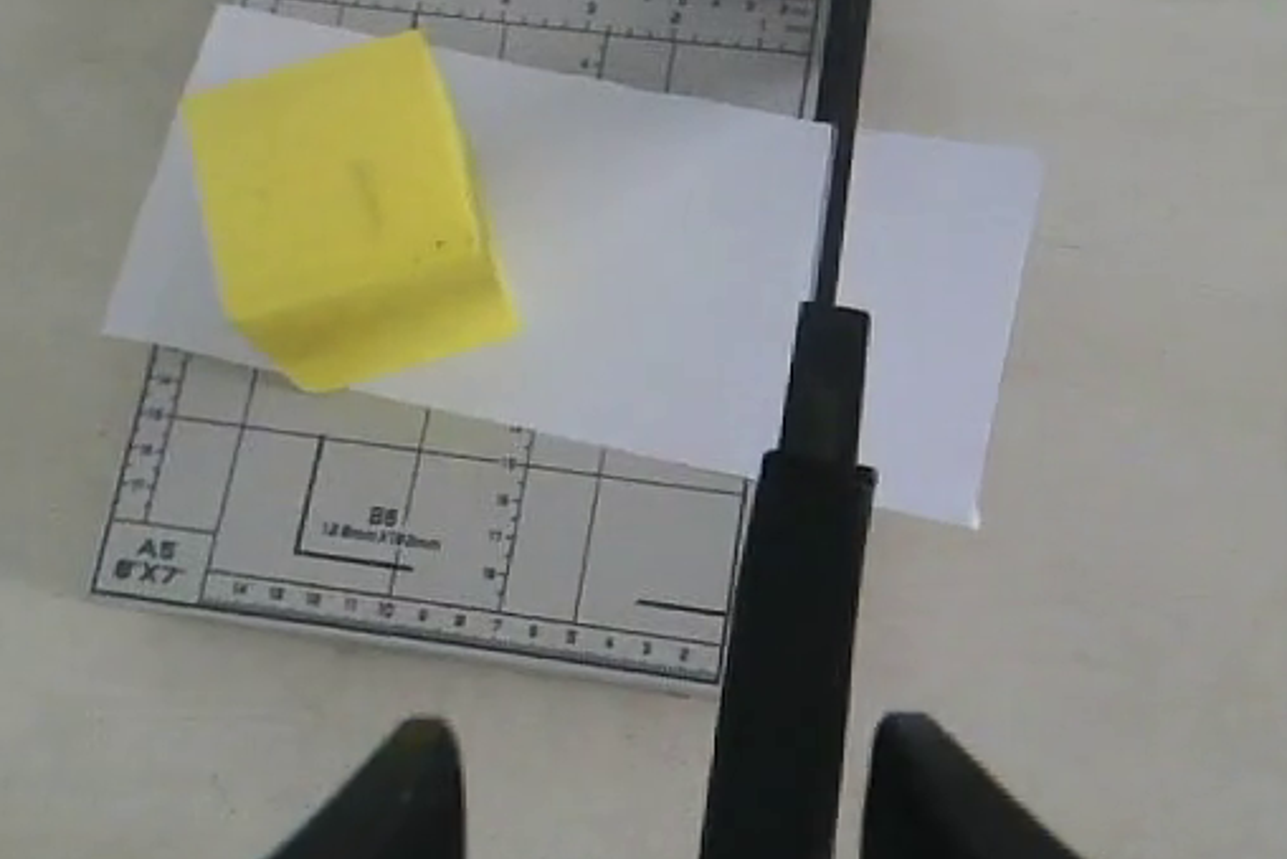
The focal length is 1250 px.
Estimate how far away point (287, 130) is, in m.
0.30
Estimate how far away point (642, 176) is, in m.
0.36
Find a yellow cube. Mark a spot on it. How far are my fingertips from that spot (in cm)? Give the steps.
Where the fingertips would meet: at (663, 803), depth ≈ 12.0 cm
Yellow cube: at (355, 264), depth ≈ 29.3 cm
Forward = object depth − fingertip depth = 29.3 − 12.0 = 17.3 cm
Right of the fingertips ≈ -7.3 cm
Down from the fingertips ≈ -8.1 cm
Total distance = √(forward² + right² + down²) = √(17.3² + (-7.3)² + (-8.1)²) = 20.4 cm
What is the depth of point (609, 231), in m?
0.35
